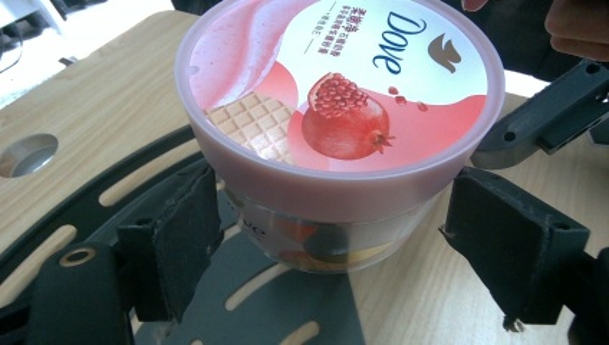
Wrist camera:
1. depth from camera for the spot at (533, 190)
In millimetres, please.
Approximately 219 millimetres
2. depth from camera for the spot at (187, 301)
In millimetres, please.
Approximately 78 millimetres
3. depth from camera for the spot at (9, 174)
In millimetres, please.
Approximately 262 millimetres
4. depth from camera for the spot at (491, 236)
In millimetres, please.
Approximately 74 millimetres
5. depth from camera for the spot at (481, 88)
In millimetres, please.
Approximately 80 millimetres
